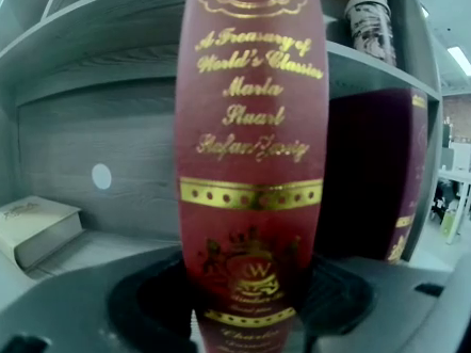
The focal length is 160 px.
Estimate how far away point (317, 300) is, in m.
0.06
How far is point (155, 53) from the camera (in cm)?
19.6
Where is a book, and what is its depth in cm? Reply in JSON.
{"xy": [252, 94], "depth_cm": 4.6}
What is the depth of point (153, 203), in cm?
25.9
